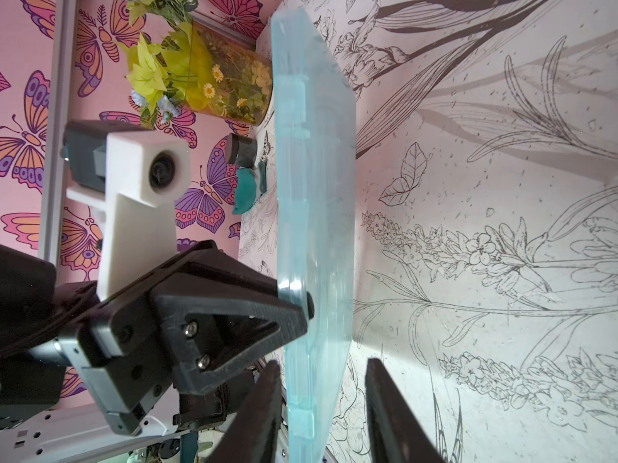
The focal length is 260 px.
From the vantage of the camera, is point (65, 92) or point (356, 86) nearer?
point (356, 86)

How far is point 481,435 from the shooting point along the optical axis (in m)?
0.18

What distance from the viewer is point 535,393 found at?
0.518 ft

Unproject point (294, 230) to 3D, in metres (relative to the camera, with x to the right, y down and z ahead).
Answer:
(-0.008, 0.000, 0.143)

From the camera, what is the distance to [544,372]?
15.5 cm

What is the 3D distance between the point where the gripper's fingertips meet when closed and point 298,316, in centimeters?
4.8

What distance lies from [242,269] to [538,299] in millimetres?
187

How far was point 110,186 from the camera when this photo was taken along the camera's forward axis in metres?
0.13

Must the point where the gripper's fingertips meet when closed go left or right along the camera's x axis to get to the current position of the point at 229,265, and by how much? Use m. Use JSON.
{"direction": "left", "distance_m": 0.054}

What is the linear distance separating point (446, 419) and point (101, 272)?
25.8 cm

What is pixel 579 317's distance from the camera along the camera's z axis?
0.14 m

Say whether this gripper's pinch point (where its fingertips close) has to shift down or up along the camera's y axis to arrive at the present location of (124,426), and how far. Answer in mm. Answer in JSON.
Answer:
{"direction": "down", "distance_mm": 43}

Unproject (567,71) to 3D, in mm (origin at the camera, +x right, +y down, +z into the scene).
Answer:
(160, -92, 151)

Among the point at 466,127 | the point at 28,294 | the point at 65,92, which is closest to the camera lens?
the point at 28,294

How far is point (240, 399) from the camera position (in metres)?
0.49

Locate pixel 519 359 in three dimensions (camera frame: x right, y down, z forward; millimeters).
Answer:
(139, 79, 166)

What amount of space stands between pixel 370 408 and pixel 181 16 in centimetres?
63.0

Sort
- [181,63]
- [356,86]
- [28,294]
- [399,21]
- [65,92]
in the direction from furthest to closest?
[65,92], [181,63], [356,86], [399,21], [28,294]

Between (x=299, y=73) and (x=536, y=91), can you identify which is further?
(x=536, y=91)

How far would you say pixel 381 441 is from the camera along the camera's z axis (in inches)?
3.01

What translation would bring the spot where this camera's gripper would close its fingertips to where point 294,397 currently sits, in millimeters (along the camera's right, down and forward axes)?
(-14, 47, 68)

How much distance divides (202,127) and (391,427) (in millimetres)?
817

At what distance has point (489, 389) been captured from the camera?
0.592 feet

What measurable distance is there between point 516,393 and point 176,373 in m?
0.21

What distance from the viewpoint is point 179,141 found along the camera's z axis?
0.456 ft

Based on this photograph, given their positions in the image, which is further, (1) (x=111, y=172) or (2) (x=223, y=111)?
(2) (x=223, y=111)
